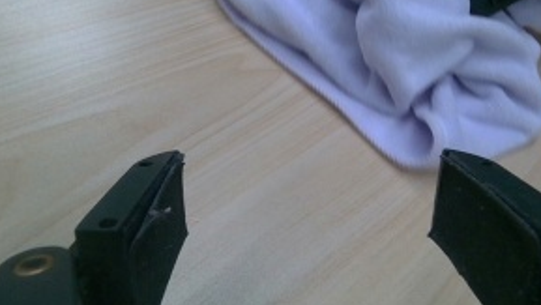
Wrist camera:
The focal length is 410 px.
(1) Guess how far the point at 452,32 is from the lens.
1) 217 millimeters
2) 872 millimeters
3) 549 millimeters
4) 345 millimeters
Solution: 1)
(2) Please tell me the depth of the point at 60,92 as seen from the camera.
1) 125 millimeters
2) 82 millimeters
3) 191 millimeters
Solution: 3)
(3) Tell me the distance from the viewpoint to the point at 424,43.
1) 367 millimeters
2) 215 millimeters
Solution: 2)
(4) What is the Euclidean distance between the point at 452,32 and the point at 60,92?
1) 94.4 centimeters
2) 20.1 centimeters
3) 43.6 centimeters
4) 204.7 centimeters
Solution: 2)
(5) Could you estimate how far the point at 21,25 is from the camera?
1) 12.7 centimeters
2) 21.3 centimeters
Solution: 2)
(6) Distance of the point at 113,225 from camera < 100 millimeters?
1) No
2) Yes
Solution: 2)
